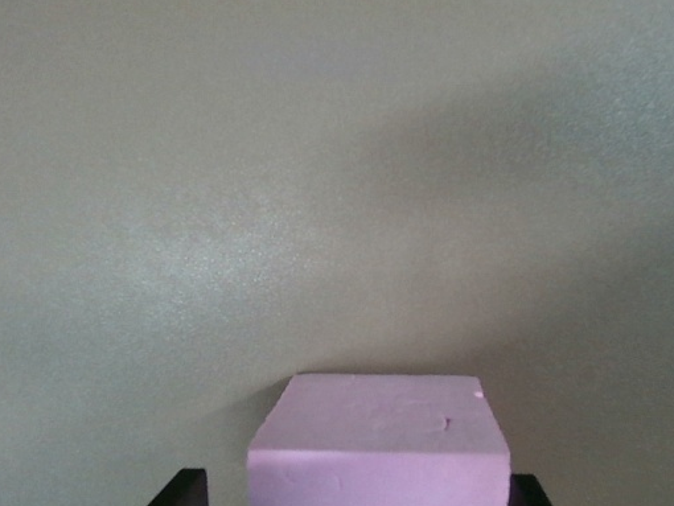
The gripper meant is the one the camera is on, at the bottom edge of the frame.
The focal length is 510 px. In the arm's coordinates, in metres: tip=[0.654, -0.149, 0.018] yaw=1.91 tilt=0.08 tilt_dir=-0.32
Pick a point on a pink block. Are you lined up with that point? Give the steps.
Pink block: pixel (379, 473)
Spot straight below the gripper: (359, 500)
Gap right in the picture ~ 0.010 m
Gap up in the picture ~ 0.027 m
Picture right, in the arm's axes = (cos(yaw), sin(yaw)) = (cos(1.91), sin(1.91)) = (-0.333, 0.943)
Picture up, in the arm's axes = (-sin(yaw), cos(yaw)) = (-0.943, -0.333)
Move = gap right * picture right + gap up * picture up = 0.010 * (-0.333, 0.943) + 0.027 * (-0.943, -0.333) = (-0.029, 0.000) m
Goal = tip + move = (0.654, -0.149) + (-0.029, 0.000) = (0.625, -0.149) m
Length of the move = sqrt((-0.029)**2 + 0.000**2) = 0.029 m
Lined up (within 0.02 m)? 0.029 >= 0.02, so no
